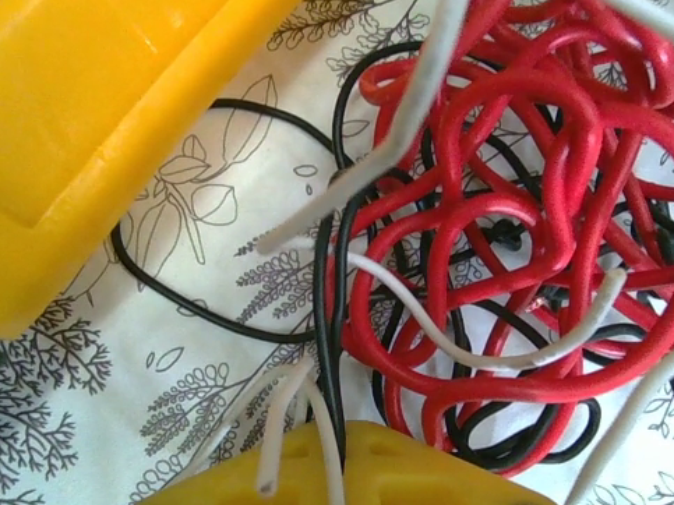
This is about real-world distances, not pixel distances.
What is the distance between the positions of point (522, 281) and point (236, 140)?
61 millimetres

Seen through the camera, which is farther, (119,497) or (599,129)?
(119,497)

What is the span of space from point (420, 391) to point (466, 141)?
0.041 metres

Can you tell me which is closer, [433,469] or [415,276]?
[433,469]

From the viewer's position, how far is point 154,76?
0.245ft

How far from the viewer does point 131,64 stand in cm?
7.3

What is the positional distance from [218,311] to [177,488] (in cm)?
3.8

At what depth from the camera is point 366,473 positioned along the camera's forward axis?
0.073 meters

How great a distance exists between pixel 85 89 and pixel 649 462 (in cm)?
11.3

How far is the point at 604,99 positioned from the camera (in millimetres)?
80

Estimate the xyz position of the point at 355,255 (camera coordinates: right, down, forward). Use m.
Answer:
(0.003, 0.001, 0.087)

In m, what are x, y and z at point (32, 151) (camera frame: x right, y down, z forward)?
(-0.038, -0.013, 0.068)

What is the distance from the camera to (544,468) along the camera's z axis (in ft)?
0.326

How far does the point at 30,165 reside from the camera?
2.66 inches

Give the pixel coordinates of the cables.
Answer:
(533, 182)

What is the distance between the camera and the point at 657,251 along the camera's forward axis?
9.6 centimetres

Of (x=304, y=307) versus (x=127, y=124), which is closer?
(x=127, y=124)

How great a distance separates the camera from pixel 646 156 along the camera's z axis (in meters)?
0.112
